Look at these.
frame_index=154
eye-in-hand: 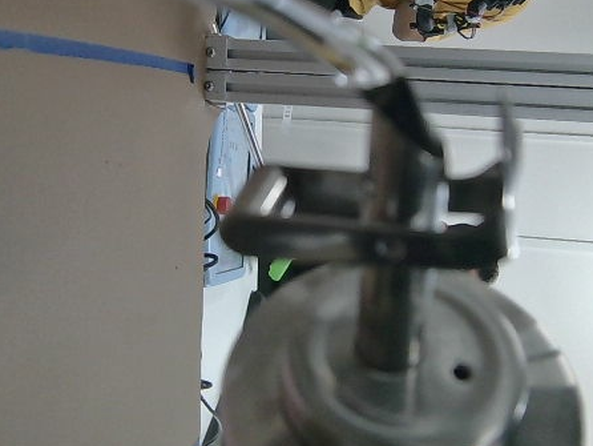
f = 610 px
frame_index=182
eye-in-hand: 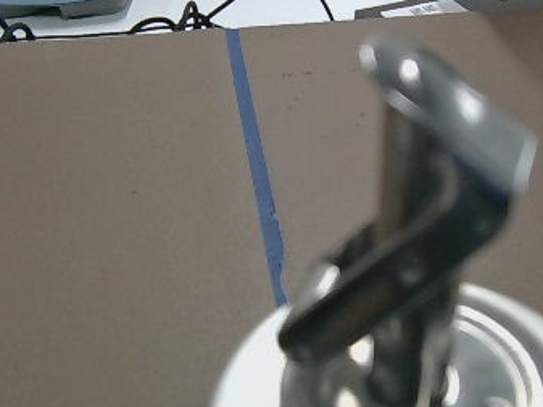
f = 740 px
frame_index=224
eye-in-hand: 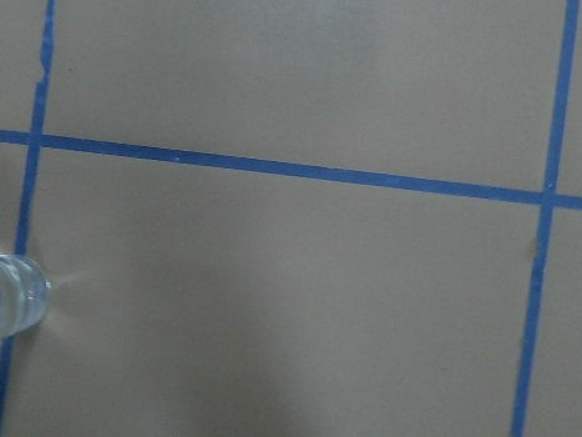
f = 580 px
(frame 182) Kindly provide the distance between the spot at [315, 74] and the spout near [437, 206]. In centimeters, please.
~40.7 cm
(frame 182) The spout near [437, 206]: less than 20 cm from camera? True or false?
true
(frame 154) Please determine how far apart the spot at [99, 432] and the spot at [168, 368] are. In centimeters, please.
~13.2 cm
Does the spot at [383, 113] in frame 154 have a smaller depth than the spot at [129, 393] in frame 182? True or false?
true
